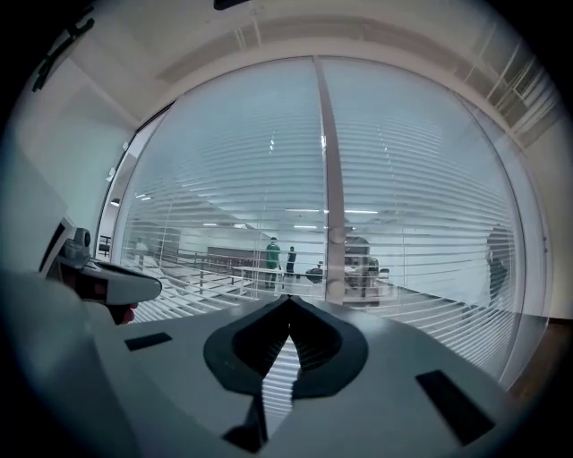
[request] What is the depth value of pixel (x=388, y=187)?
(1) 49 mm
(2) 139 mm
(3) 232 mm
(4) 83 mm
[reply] 3
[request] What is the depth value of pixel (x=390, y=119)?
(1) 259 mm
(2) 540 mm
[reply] 1
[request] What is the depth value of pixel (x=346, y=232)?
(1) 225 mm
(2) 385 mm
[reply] 1
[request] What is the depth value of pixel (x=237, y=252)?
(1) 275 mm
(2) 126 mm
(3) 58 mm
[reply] 1
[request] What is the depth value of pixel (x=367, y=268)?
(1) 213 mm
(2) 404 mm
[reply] 1
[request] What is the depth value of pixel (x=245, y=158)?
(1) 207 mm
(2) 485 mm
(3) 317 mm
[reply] 3
